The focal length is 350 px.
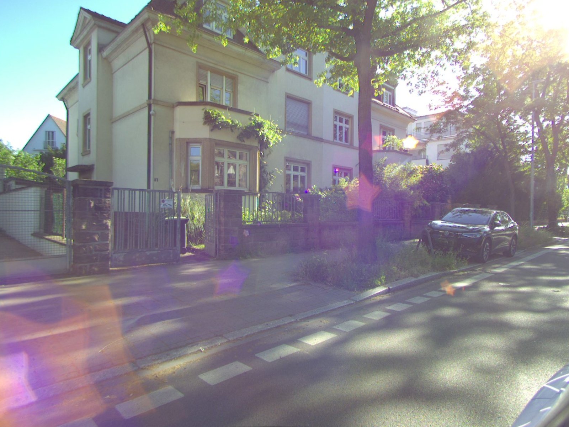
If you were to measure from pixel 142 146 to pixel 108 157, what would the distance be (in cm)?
342

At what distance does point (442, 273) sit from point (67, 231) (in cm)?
826

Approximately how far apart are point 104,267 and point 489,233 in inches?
416

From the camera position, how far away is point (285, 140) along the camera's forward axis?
1785cm

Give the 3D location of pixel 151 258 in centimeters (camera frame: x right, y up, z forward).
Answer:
(-305, -98, 795)

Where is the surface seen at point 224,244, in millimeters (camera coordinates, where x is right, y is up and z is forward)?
(-1578, -792, 9225)

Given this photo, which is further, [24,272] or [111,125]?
[111,125]

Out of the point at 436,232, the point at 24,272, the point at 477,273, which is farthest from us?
the point at 436,232

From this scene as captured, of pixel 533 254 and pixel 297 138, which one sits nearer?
pixel 533 254

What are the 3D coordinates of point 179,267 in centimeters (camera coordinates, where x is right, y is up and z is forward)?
(-232, -114, 770)

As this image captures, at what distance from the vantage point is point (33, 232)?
32.4 feet

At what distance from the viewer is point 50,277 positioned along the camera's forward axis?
21.1 ft

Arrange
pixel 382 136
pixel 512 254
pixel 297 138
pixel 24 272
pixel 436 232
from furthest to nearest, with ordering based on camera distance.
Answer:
1. pixel 382 136
2. pixel 297 138
3. pixel 512 254
4. pixel 436 232
5. pixel 24 272

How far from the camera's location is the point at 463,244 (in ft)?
29.8

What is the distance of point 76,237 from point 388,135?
2259cm

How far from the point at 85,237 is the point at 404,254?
286 inches

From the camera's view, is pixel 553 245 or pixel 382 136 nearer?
pixel 553 245

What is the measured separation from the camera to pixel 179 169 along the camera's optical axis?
43.2 ft

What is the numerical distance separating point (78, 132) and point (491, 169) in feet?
88.2

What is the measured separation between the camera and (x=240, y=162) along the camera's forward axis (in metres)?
14.5

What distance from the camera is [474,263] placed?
10.3 m

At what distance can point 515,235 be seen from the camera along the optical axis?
12777 mm

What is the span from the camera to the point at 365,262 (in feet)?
26.4
